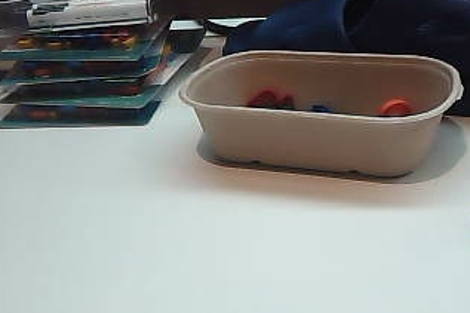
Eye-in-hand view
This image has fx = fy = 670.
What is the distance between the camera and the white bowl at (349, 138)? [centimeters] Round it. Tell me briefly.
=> Relative to the camera, the white bowl at (349, 138) sits at a depth of 42cm.
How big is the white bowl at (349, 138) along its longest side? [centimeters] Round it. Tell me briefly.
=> Tip to tip, the white bowl at (349, 138) measures about 16cm.
